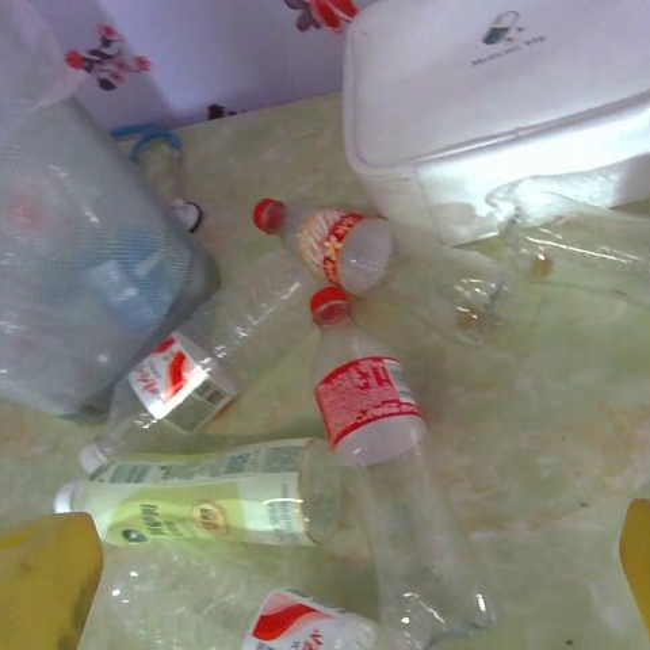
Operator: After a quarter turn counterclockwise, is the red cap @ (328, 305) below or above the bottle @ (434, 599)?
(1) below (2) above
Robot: (1) below
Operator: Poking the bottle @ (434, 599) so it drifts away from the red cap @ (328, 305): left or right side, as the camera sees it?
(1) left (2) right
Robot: (1) left
